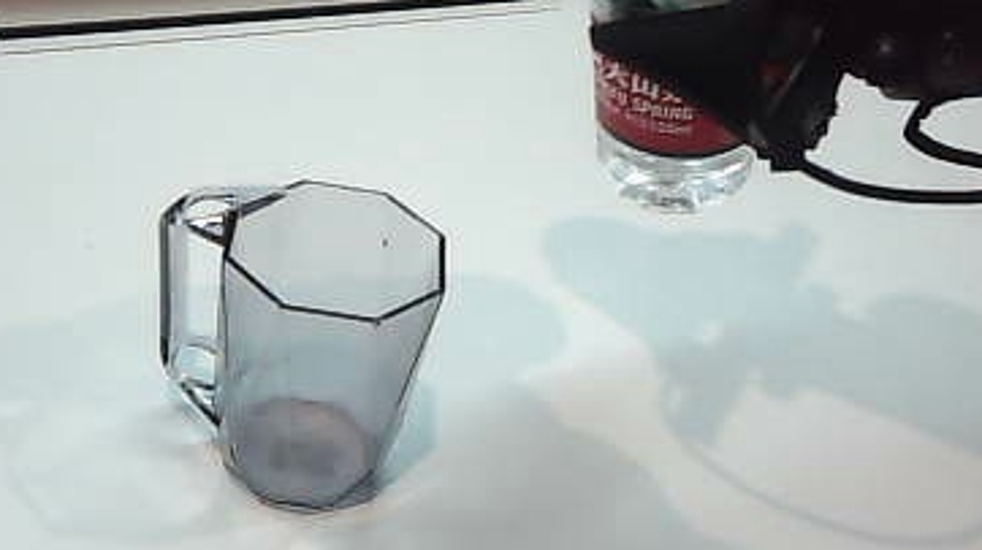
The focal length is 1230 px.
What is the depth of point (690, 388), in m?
0.561
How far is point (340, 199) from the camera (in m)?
0.461
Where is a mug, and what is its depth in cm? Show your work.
Pixel: (305, 361)
Endpoints: (302, 182), (302, 508)
Apparent span = 508 - 182 = 326 px
Actual span ~ 12.3 cm
Depth = focal length * actual span / apparent span = 1230 * 12.3 / 326 = 46.4 cm
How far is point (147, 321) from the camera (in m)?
0.543
